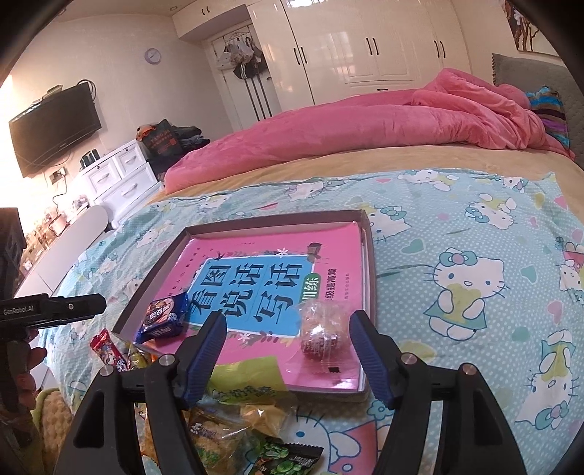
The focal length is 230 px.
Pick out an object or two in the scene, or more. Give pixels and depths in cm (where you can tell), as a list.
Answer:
- clear-wrapped round snack (321, 331)
- shallow grey tray (369, 256): 22.7 cm
- blue Oreo packet (164, 317): 22.1 cm
- rumpled pink duvet (383, 117): 51.3 cm

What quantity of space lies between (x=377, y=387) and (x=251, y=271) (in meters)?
0.229

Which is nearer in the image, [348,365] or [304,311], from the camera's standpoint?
[348,365]

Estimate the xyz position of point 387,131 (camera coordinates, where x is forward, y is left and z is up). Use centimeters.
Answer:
(51.1, -26.9, 34.4)

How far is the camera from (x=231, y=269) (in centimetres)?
29.7

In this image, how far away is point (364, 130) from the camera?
1.719 feet

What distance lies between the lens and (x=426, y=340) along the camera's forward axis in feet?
0.530

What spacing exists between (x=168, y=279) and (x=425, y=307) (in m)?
0.345

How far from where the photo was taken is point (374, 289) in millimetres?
183

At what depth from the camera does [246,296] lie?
0.825 ft

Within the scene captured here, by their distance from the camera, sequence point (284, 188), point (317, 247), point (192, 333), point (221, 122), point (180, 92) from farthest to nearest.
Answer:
1. point (221, 122)
2. point (180, 92)
3. point (284, 188)
4. point (317, 247)
5. point (192, 333)

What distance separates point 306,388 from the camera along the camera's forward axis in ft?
0.440

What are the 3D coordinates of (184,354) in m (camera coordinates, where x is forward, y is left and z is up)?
(0.077, 0.042, -0.040)

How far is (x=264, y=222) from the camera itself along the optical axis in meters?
0.330

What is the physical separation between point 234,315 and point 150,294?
15.6cm

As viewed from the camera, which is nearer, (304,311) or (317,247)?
(304,311)

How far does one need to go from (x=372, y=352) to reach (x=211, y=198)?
52.5 centimetres

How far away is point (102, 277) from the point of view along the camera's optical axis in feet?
1.228
